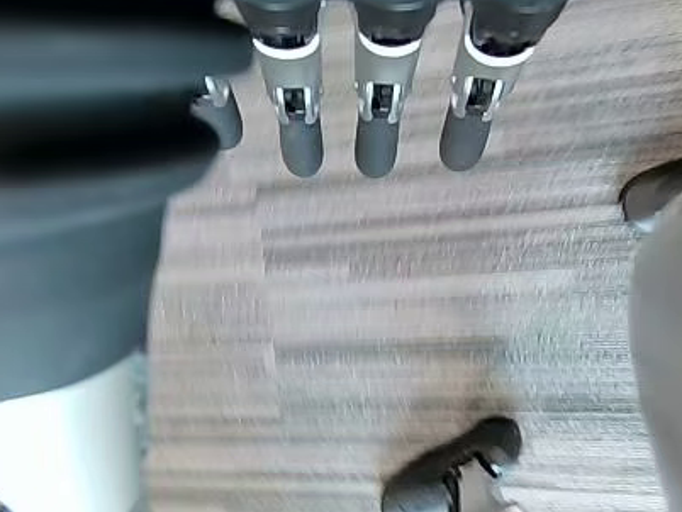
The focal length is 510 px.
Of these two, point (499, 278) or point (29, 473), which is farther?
point (499, 278)

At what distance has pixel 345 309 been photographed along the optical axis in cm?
57.3

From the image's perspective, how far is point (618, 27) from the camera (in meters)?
0.495

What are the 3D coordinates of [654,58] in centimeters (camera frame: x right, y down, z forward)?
(29.4, -18.5, 49.2)

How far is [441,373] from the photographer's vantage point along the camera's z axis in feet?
1.837

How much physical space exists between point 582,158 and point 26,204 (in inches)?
21.24

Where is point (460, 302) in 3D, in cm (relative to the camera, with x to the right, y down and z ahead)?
(12.9, 5.1, 54.7)

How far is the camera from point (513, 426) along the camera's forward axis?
0.541m

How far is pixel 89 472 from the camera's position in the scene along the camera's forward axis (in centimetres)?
7.6

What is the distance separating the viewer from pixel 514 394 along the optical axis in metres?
0.545

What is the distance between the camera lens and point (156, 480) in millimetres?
656

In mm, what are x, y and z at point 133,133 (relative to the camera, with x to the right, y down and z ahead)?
(-24, -14, 61)

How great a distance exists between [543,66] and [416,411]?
0.381 meters

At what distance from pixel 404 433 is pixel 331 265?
0.211 m

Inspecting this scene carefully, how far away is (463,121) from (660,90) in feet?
1.459

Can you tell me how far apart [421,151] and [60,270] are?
503mm

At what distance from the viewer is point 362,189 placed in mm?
555

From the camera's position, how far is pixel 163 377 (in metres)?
0.634

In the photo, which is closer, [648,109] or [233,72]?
[233,72]

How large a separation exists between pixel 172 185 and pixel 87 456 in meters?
0.044

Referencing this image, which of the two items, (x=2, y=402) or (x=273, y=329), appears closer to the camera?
(x=2, y=402)
